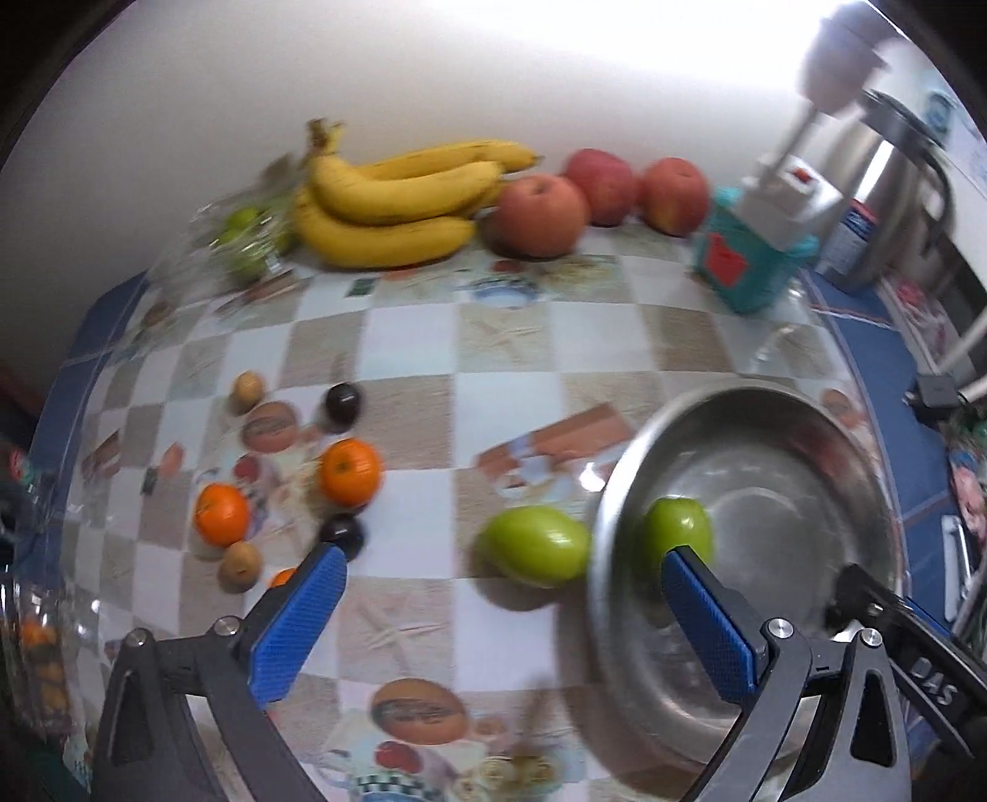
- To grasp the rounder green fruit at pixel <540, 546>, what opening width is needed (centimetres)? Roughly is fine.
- about 5 centimetres
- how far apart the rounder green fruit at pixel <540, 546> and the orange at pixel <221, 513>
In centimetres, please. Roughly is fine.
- about 18 centimetres
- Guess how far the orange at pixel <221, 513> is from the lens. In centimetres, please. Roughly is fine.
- about 17 centimetres
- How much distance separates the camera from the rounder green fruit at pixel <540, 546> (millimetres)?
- about 164 millimetres
